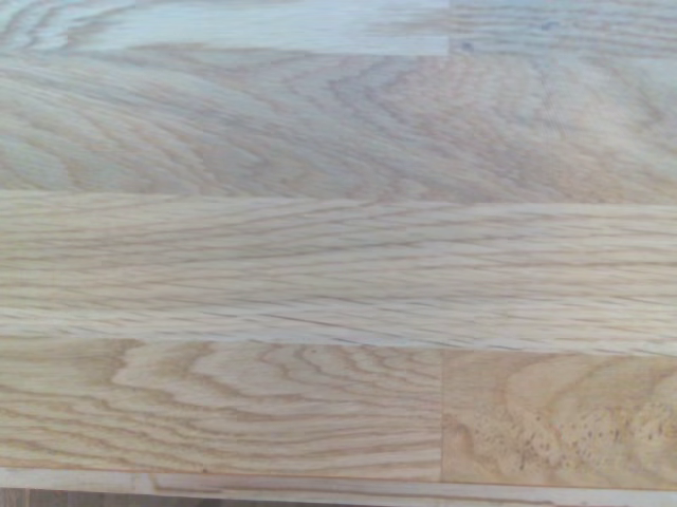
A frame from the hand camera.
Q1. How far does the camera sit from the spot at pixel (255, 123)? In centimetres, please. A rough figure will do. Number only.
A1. 22

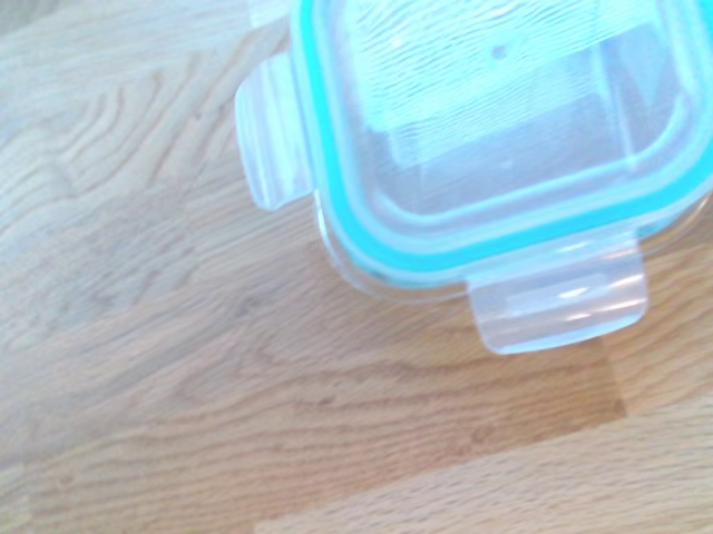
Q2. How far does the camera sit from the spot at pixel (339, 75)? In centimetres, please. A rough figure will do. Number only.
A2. 24

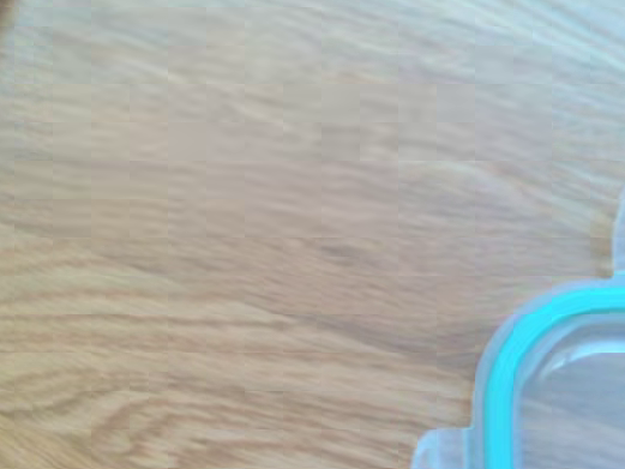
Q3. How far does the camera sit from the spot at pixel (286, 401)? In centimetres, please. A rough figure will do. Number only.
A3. 20

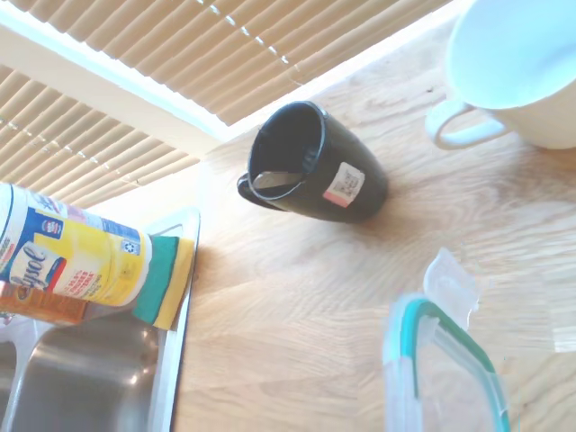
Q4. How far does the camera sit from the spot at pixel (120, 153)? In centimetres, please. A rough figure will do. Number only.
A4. 83

